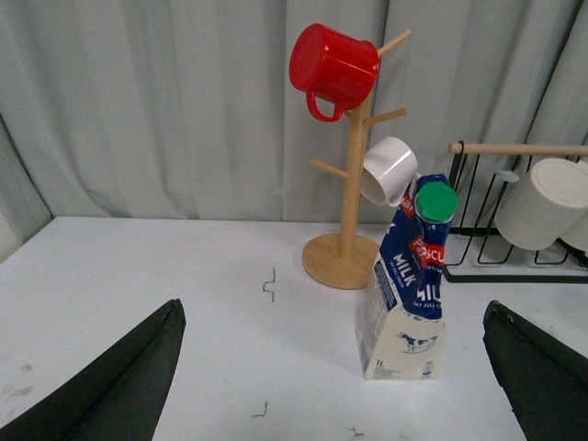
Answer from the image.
[request] width of the round green cap? Round it. Tell me briefly.
[reply] Somewhere near 3 cm.
[request] Need depth of the round green cap from the camera. Round it. Tell me briefly.
[reply] Roughly 28 cm.
